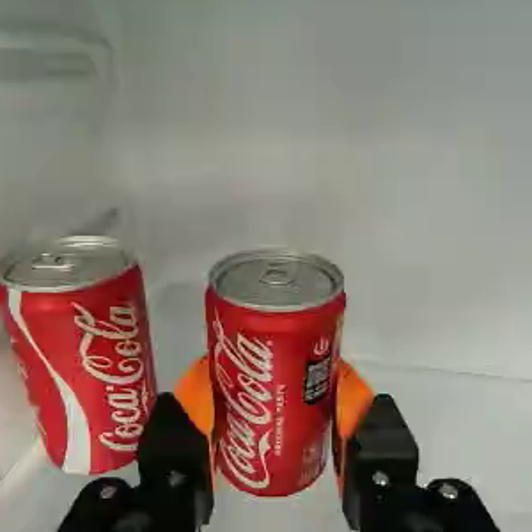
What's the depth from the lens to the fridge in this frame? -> 8.7 inches
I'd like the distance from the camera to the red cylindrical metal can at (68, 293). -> 6.3 inches
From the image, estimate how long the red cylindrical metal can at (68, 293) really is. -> 4.3 inches
